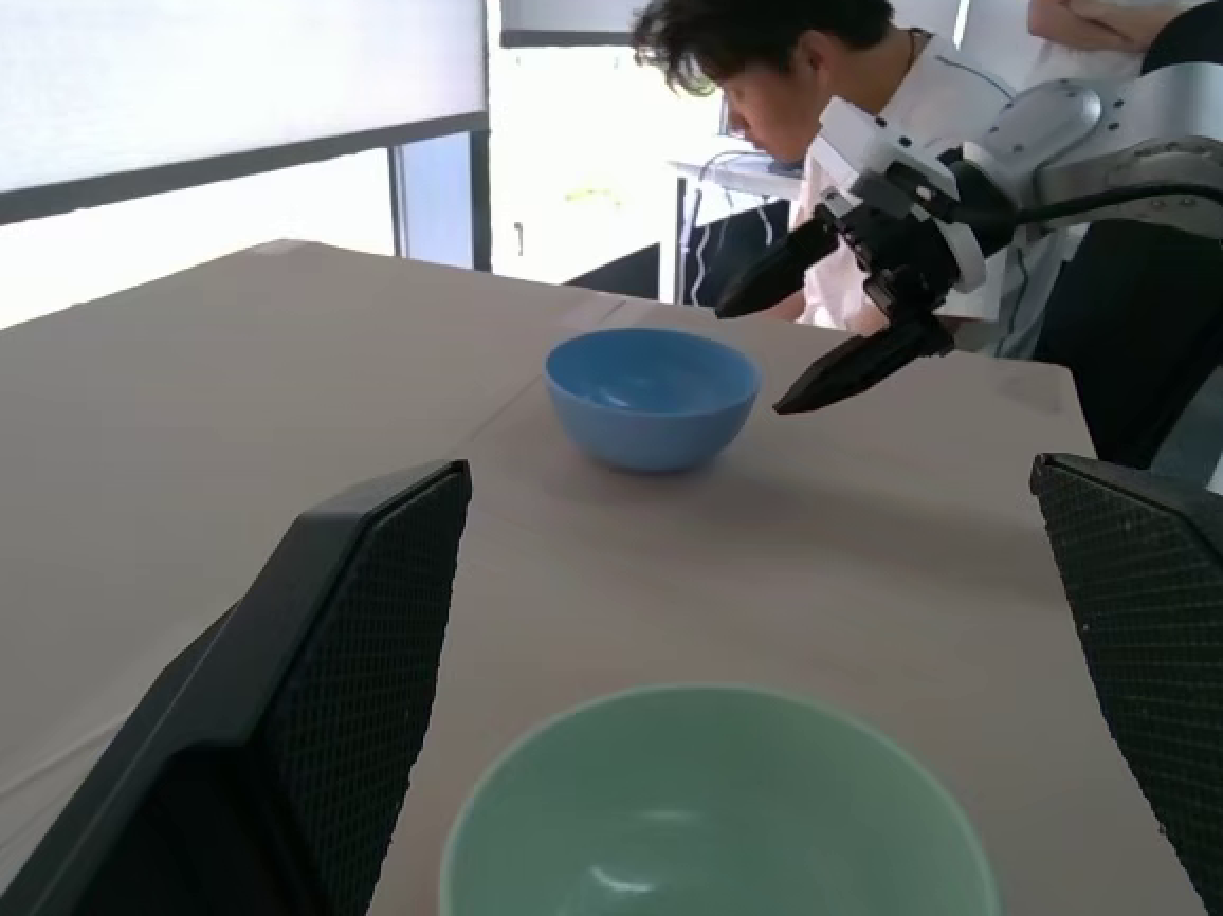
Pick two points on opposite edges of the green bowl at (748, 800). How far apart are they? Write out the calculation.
Physical span ≈ 13.6 cm
Edge pixels: (470, 800), (953, 800)
Span in pixels = 953 - 470 = 483 px
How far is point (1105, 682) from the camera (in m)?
0.088
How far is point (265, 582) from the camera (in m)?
0.069
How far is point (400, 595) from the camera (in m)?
0.080
